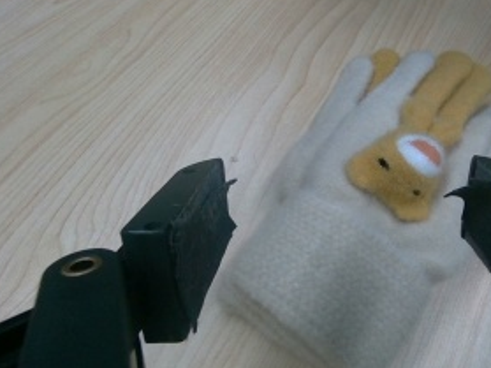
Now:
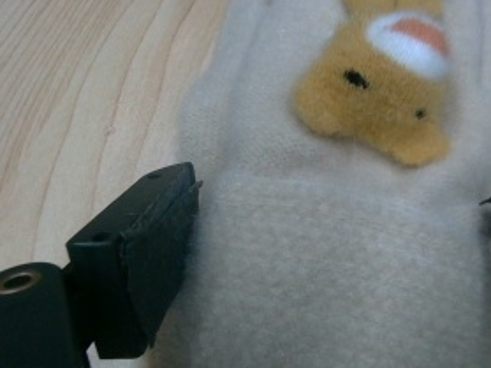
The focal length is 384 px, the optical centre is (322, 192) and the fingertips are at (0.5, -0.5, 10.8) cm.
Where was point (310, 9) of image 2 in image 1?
[378, 115]
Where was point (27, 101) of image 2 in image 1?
[186, 125]
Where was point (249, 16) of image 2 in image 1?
[343, 107]
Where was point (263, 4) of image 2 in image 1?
[354, 102]
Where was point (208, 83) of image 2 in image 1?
[307, 142]
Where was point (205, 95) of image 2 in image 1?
[303, 149]
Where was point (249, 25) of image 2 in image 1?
[341, 113]
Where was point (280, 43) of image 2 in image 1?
[353, 131]
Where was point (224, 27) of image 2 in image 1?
[325, 108]
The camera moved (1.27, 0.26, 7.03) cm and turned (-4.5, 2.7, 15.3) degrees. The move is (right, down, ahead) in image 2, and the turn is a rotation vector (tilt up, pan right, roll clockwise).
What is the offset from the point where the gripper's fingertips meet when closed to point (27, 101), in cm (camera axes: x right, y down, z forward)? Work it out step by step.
In image 1: (186, 125)
Lens distortion: small
Without the rotation = (186, 125) rotated by (4.5, -2.7, -15.3) degrees = (146, 134)
Parallax in x = 146 - 27 = 119 px
Pixels from centre = 146 - 322 = -176 px
Depth = (focal length * move right - pixels from centre * move ahead) / parallax = (384 * 1.27 - (-176) * 7.03) / 119 = (487.68 - (-1237.28)) / 119 = 1724.96 / 119 = 14.5 cm
Right of the camera ~ -11.3 cm
Down from the camera ~ -3.5 cm
Offset = (right, down, depth) - fingertips = (-11.3, -3.5, 14.5) - (0.5, -0.5, 10.8) = (-11.8, -3.0, 3.7) cm
Between the fingers? no
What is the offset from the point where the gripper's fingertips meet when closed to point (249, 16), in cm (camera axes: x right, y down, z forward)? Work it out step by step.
In image 1: (343, 107)
Lens distortion: small
Without the rotation = (343, 107) rotated by (4.5, -2.7, -15.3) degrees = (298, 75)
Parallax in y = 75 - 16 = 59 px
Pixels from centre = 75 - 192 = -117 px
Depth = (focal length * move down - pixels from centre * move ahead) / parallax = (384 * 0.26 - (-117) * 7.03) / 59 = (99.84 - (-822.51)) / 59 = 922.35 / 59 = 15.6 cm
Right of the camera = (x - centre x) * depth / focal length = (249 - 322) * 15.6 / 384 = -3.0 cm
Down from the camera = (y - centre y) * depth / focal length = (16 - 192) * 15.6 / 384 = -7.1 cm
Offset = (right, down, depth) - fingertips = (-3.0, -7.1, 15.6) - (0.5, -0.5, 10.8) = (-3.5, -6.6, 4.8) cm
Between the fingers? no
